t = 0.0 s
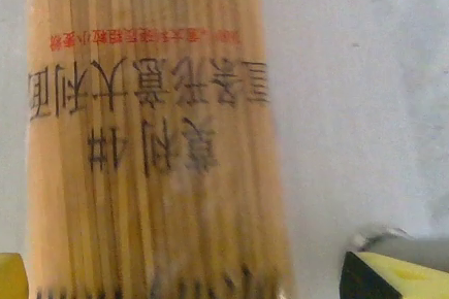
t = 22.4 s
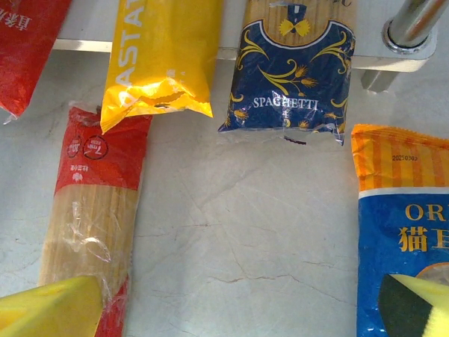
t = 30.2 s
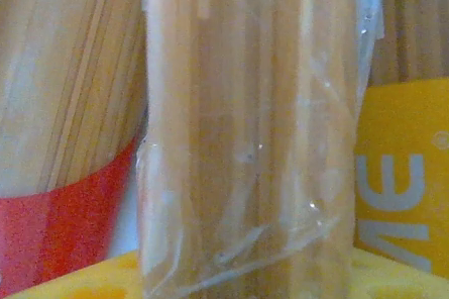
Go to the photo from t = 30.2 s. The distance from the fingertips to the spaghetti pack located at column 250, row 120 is 5 centimeters.
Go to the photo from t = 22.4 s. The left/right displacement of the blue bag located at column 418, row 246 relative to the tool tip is 11 centimeters to the right.
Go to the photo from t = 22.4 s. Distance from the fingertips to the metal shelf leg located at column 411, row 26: 18 centimeters.
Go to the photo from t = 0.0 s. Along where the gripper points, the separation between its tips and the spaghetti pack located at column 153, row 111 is 3 centimeters.
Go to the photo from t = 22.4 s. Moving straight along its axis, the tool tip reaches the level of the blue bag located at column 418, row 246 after 8 centimeters.
